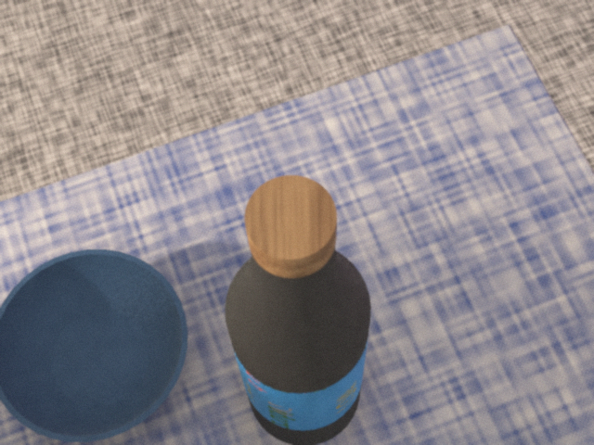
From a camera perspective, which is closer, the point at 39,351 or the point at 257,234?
the point at 257,234

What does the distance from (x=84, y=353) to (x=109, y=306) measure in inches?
1.14

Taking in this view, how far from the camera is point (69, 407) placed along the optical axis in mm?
524

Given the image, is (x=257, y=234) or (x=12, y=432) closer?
(x=257, y=234)

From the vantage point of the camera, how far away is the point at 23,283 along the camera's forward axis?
20.64 inches

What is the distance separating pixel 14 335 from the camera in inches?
20.72

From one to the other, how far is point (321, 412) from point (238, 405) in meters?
0.088

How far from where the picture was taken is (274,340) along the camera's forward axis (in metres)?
0.377

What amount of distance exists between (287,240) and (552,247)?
0.286 metres

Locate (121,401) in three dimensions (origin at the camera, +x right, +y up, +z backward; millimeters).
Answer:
(-94, -96, -527)

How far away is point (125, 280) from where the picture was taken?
54.0 cm

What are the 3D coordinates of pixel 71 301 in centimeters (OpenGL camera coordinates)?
(-12.4, -4.4, -54.5)

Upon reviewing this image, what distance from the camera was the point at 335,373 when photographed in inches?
15.74

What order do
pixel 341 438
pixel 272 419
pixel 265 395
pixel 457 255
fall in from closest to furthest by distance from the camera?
pixel 265 395, pixel 272 419, pixel 341 438, pixel 457 255

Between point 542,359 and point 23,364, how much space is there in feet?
0.914

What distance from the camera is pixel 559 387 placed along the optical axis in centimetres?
52.9

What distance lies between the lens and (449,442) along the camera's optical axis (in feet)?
1.702
